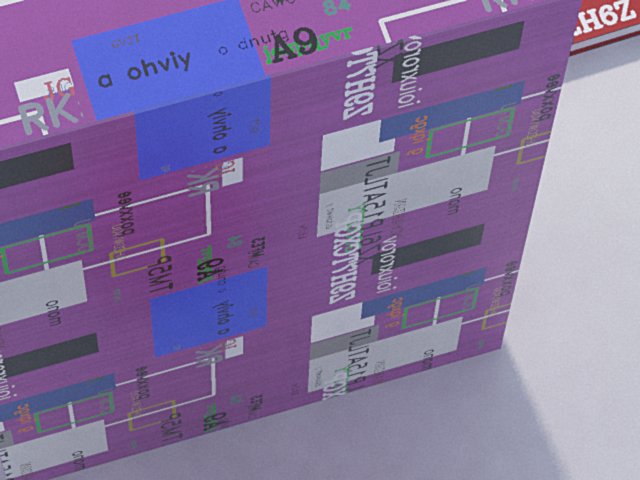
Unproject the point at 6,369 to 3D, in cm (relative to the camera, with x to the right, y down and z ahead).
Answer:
(-11.4, 4.7, 92.3)

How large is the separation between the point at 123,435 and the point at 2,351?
0.121m

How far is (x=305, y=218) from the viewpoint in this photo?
0.888 m

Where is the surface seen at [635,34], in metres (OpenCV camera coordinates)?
(0.140, -0.091, 1.131)

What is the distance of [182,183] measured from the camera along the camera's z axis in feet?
2.735

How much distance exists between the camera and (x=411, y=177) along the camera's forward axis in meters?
0.885

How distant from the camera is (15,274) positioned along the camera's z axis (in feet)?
2.805

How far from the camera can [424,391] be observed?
1.057 metres

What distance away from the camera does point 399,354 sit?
103.4cm

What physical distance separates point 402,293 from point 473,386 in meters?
0.096

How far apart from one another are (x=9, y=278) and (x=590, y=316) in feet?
1.011

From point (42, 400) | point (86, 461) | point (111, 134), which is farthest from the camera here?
point (86, 461)

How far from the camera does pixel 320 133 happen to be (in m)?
0.833

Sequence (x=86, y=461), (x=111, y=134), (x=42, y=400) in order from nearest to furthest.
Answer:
(x=111, y=134) < (x=42, y=400) < (x=86, y=461)

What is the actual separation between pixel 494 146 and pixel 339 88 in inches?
3.72

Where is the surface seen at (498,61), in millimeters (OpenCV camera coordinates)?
(58, -58, 827)

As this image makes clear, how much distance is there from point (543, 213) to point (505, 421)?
0.320ft

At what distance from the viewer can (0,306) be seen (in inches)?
34.39

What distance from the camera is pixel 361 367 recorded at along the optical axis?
3.390ft

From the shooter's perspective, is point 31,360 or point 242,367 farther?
point 242,367

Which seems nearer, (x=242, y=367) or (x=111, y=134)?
(x=111, y=134)

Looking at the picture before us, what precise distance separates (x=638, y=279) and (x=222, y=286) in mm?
236
